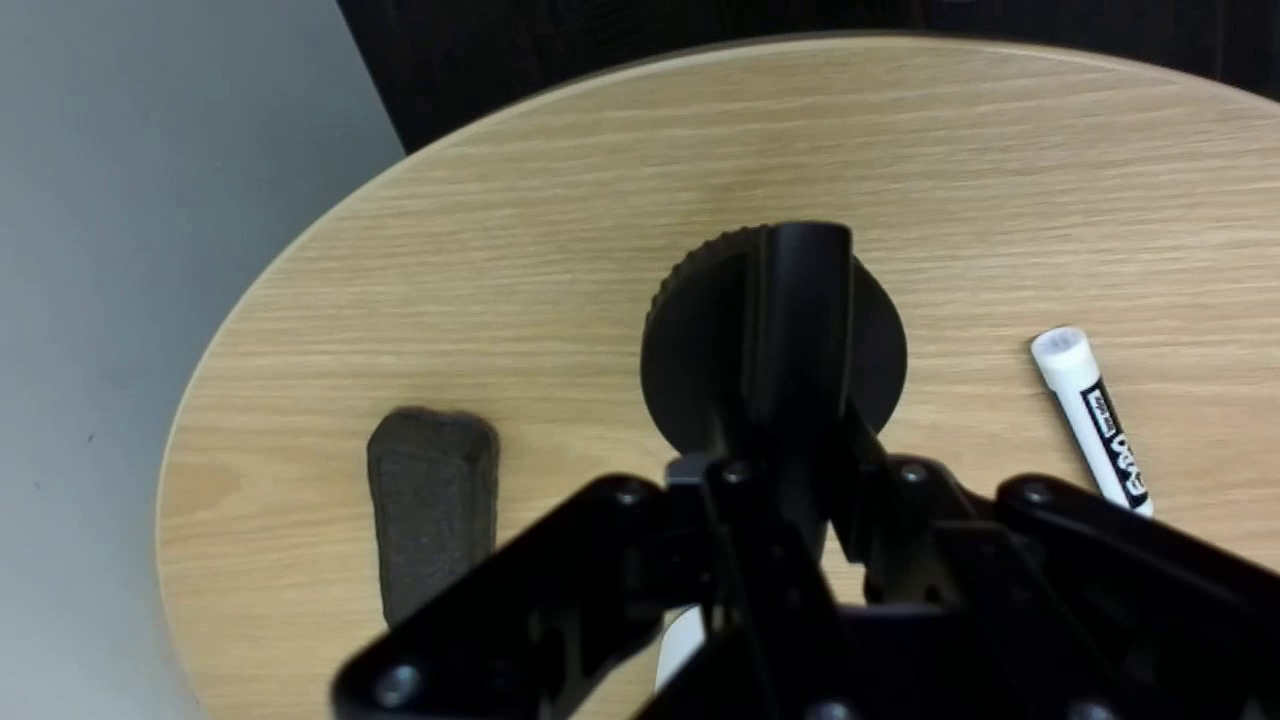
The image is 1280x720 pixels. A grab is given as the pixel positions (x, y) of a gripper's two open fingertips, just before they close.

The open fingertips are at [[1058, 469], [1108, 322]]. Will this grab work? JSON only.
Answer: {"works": false, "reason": "slips"}

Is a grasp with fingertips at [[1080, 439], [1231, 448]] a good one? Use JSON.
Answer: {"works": false, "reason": "finger_hits_object"}

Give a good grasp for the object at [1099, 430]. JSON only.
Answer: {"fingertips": [[1040, 438], [1144, 400]]}

